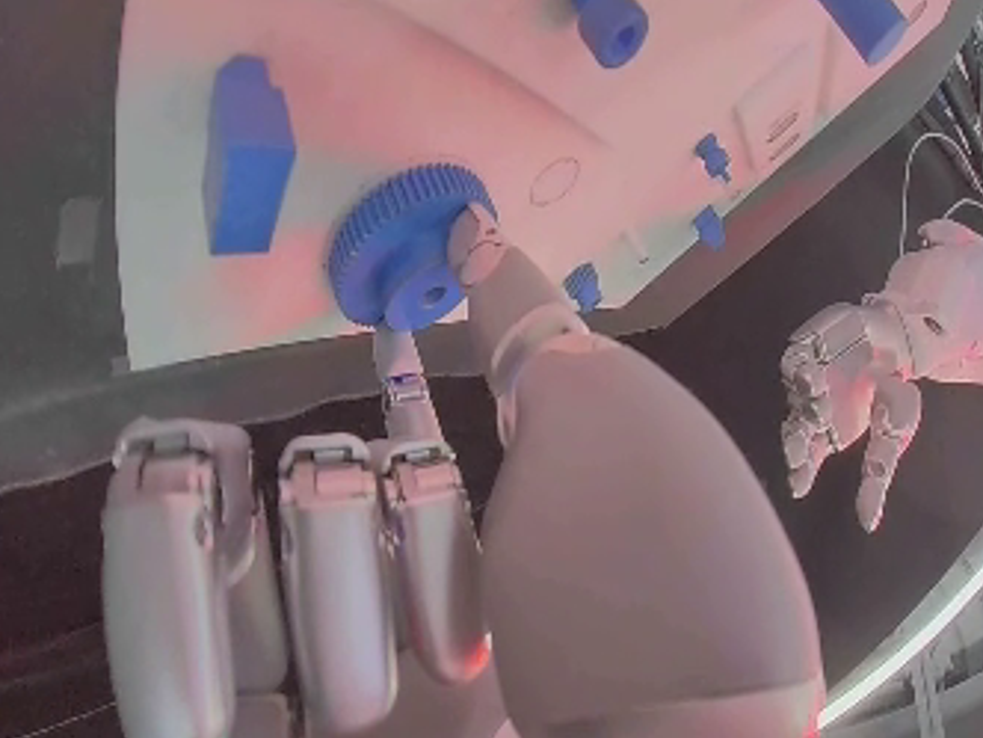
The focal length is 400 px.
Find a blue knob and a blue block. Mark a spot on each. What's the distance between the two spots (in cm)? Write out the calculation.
Blue knob: pixel (611, 22), depth ≈ 6.5 cm
Blue block: pixel (250, 158), depth ≈ 5.4 cm
Offset in the image plane ≈ 6.9 cm
Depth offset = 6.5 − 5.4 = 1.1 cm
Total distance = √(offset in the image plane² + depth offset²) = √(6.9² + 1.1²) = 7.0 cm
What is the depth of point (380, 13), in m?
0.067
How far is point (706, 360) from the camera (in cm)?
93.9
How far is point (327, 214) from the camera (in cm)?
10.9
